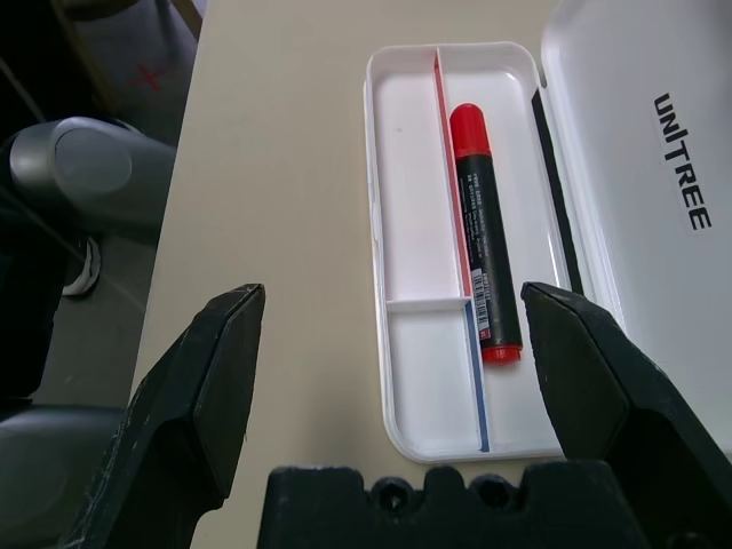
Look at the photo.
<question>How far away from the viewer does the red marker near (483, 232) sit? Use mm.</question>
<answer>192 mm.</answer>
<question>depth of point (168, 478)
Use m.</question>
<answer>0.073 m.</answer>
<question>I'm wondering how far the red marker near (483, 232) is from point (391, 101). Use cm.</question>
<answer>9.0 cm.</answer>
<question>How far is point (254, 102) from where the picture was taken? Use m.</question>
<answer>0.238 m.</answer>
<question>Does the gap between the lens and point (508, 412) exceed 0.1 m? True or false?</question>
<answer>True.</answer>
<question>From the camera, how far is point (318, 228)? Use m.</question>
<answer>0.213 m.</answer>
